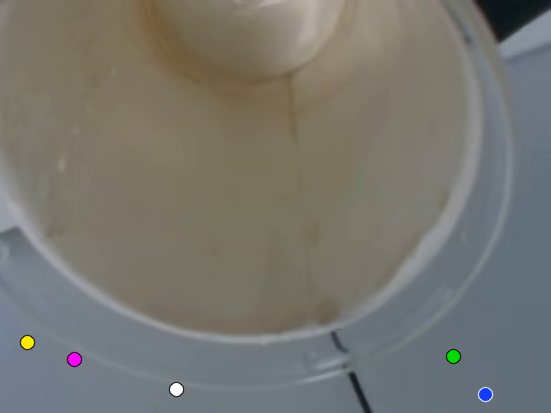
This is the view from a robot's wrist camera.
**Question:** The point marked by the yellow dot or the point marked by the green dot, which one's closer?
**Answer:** The point marked by the green dot.

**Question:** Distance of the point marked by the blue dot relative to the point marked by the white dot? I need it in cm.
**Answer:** Approx. 22.0 cm.

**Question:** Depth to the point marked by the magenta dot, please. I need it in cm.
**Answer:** Approx. 43.7 cm.

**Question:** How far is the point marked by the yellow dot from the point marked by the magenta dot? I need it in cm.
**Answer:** Approx. 5.3 cm.

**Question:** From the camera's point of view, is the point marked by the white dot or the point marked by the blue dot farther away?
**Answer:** The point marked by the white dot.

